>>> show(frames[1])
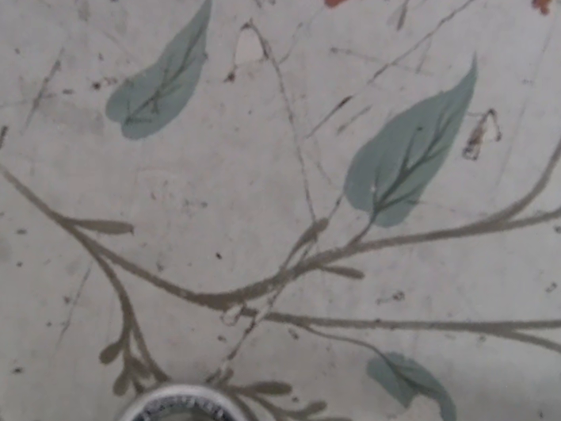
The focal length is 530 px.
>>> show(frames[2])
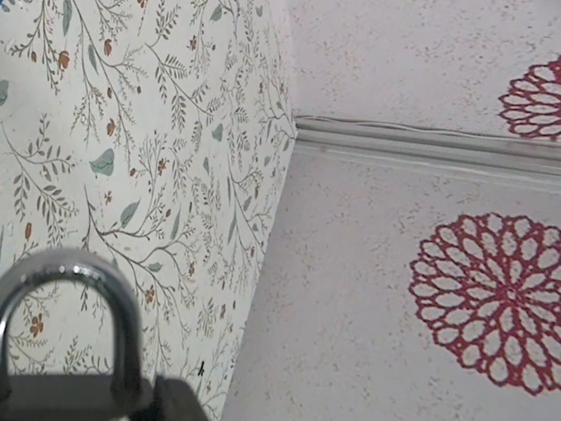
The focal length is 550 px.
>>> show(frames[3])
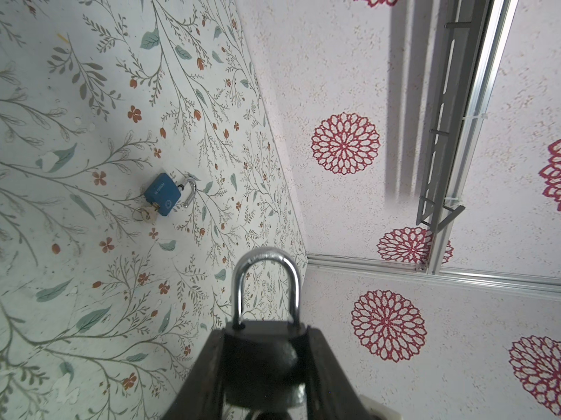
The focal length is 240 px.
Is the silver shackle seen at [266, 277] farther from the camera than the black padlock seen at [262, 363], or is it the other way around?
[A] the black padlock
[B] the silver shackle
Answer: B
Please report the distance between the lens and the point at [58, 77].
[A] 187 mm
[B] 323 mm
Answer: A
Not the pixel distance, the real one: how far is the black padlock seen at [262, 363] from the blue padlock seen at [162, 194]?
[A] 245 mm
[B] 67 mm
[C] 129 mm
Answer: A
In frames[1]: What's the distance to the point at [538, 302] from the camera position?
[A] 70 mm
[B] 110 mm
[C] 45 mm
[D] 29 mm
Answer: B
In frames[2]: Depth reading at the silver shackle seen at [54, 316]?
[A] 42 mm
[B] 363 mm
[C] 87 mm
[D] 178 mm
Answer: B
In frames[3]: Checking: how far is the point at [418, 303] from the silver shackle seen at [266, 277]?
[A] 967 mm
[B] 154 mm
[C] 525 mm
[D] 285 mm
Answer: C
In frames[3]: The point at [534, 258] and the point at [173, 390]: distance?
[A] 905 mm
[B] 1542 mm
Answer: A
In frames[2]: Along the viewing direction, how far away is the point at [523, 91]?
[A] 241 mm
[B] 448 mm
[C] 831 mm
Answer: C
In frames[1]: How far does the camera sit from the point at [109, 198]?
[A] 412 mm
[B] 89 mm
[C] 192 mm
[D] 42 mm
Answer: B
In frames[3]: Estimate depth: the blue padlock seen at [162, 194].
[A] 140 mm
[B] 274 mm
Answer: B
